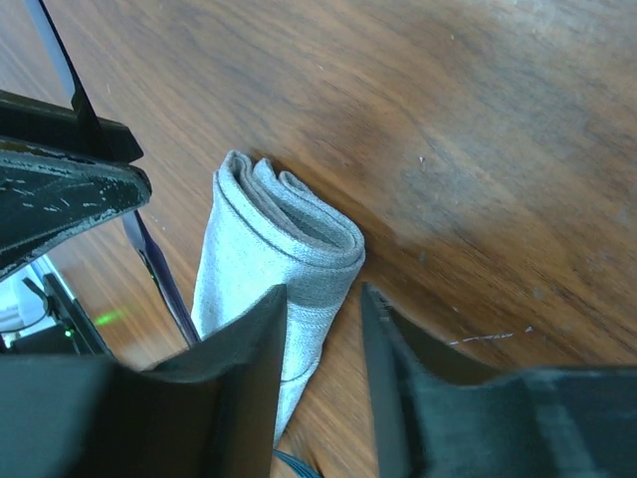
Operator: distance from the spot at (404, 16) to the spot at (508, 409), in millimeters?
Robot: 127
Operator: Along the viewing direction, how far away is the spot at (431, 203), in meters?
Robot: 0.137
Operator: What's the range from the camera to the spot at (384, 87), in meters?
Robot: 0.136
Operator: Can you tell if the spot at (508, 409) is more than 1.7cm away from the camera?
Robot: Yep.
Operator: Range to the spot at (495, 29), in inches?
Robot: 4.3
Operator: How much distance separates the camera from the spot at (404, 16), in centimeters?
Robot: 12.5
